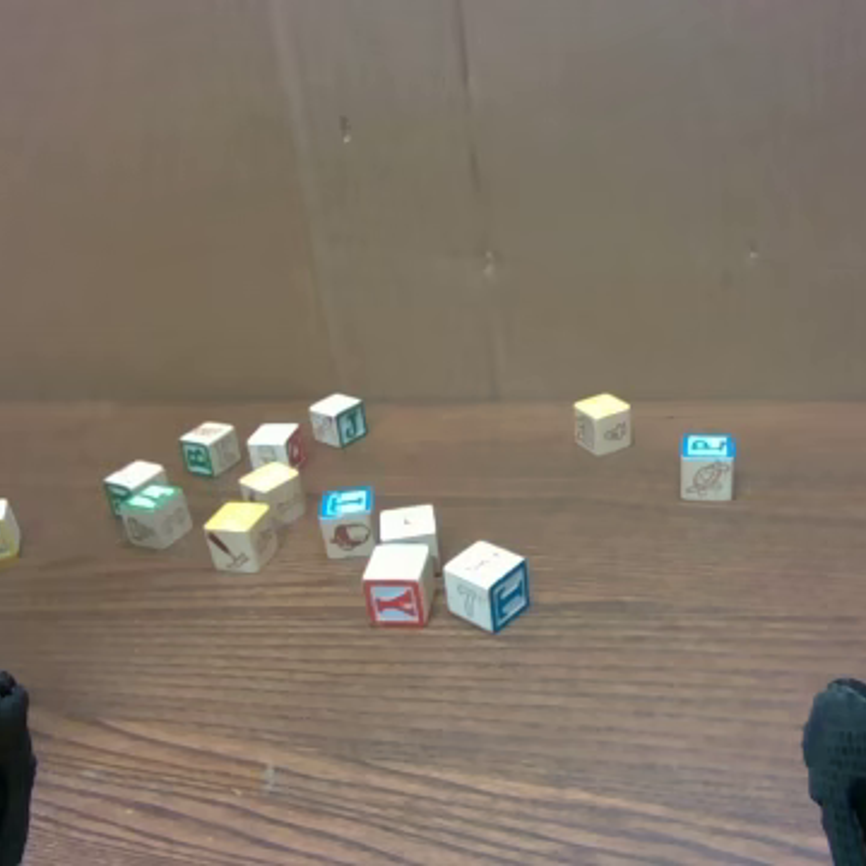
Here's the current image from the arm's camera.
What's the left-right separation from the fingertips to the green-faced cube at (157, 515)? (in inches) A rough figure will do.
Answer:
Left by 7 in
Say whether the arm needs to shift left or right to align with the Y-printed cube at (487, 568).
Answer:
Right
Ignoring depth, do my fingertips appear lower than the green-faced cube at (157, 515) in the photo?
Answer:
Yes
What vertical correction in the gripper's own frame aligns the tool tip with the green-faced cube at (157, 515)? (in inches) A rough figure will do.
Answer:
Down by 7 in
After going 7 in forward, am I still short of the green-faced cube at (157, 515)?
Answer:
Yes
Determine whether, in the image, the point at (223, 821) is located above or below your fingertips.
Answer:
Below
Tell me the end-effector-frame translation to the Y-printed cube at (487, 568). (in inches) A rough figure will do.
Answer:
Right by 1 in, down by 6 in and forward by 10 in
